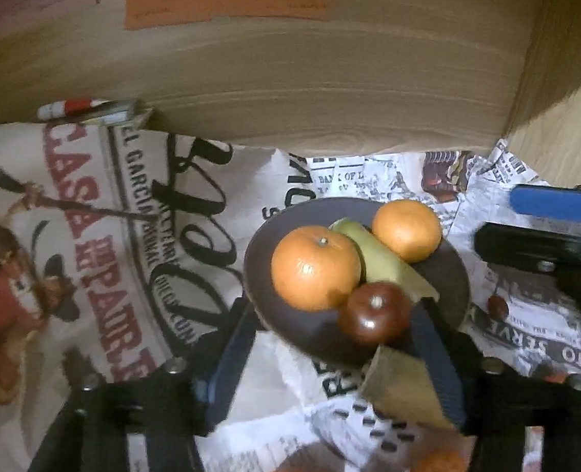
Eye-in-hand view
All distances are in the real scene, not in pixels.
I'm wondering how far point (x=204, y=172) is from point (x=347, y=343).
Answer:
~17.9 cm
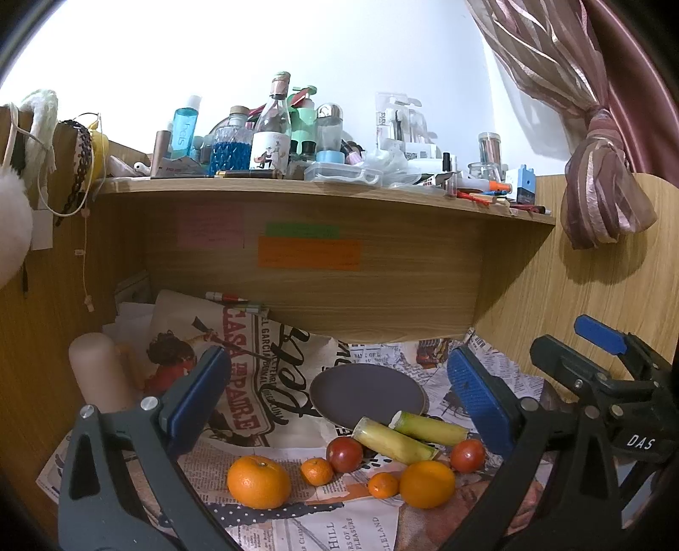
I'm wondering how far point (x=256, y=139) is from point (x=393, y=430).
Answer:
~40.9 cm
